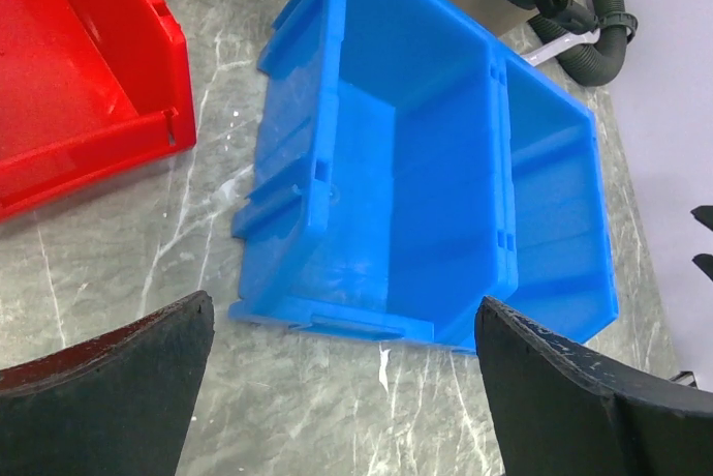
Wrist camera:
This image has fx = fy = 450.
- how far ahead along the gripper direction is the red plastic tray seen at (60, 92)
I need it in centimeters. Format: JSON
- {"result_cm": 15.1}
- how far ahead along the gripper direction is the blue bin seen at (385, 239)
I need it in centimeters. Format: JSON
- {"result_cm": 17.0}
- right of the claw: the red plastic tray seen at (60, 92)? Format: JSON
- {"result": false}
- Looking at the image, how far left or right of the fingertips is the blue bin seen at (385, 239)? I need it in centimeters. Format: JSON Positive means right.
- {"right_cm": 2.5}
